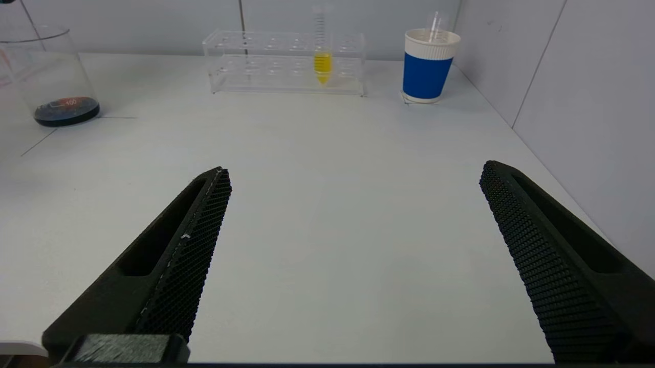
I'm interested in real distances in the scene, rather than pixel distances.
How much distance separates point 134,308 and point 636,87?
36.8 centimetres

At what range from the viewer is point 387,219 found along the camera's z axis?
30.3 centimetres

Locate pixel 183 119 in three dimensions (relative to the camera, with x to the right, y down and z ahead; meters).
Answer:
(-0.195, -0.092, 0.443)

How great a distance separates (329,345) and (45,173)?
1.135 ft

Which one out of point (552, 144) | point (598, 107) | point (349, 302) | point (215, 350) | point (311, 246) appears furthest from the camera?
point (552, 144)

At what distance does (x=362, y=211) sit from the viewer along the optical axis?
0.311 m

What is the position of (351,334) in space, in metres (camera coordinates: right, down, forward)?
(0.014, 0.095, 0.217)

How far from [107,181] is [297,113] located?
243mm

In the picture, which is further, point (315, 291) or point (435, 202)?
point (435, 202)

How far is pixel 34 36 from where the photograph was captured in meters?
0.407

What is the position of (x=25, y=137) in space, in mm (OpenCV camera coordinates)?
(-367, -62, 398)

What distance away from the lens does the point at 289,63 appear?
58.0 cm

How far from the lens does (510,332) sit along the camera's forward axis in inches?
8.67

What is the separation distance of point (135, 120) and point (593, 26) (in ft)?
1.719

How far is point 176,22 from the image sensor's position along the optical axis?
2.053ft

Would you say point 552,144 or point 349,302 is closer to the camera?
point 349,302

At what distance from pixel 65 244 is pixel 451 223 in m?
0.328

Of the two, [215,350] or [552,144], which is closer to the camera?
[215,350]

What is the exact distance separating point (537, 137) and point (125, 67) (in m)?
0.661

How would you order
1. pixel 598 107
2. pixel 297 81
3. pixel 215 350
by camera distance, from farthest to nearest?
pixel 297 81 → pixel 598 107 → pixel 215 350

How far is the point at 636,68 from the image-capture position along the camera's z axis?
0.269m

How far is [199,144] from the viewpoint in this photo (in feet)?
1.292

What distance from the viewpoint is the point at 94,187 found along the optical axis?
1.075ft
